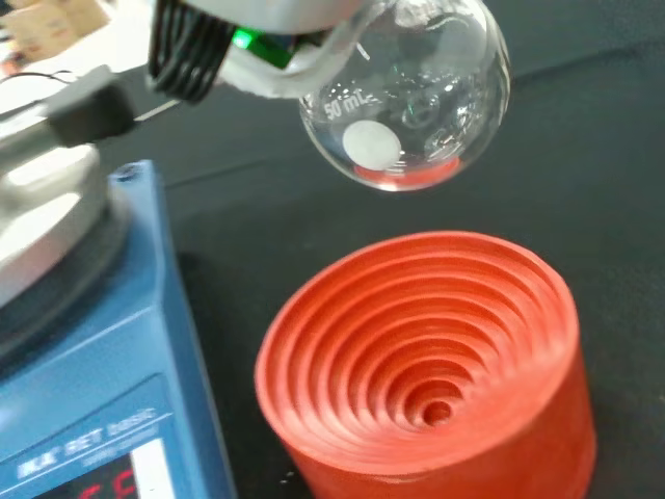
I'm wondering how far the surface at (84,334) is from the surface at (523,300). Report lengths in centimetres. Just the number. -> 14.4
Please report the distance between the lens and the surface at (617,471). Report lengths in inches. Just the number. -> 7.3
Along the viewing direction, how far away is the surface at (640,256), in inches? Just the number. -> 9.7
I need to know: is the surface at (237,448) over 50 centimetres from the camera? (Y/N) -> N
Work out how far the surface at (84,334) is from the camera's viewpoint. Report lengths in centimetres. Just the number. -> 21.5
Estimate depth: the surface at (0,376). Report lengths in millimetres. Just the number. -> 216
